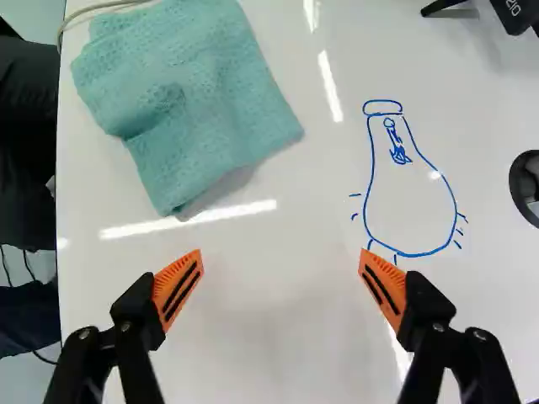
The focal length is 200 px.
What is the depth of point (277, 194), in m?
0.201
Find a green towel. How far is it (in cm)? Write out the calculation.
Pixel: (173, 77)
Edges: (107, 132), (256, 42)
Span in the image = √((256 − 107)² + (132 − 42)²) = 174 px
Physical span ≈ 17.5 cm
Distance = focal length × physical span / span in the image = 200 × 17.5 / 174 = 20.1 cm
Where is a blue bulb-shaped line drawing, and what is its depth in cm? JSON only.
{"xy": [413, 218], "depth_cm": 19.7}
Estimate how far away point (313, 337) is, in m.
0.178
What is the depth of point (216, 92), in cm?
18.9
